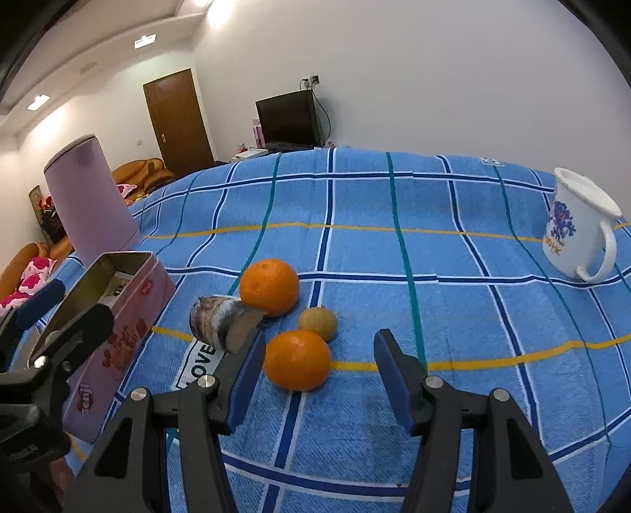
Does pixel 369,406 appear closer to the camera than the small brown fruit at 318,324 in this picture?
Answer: Yes.
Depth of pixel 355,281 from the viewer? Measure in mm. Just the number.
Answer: 200
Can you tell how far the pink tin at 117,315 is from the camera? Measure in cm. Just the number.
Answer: 15.1
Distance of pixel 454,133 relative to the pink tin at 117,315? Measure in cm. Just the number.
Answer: 136.5
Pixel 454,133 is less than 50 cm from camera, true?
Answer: No.
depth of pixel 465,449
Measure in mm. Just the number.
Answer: 88
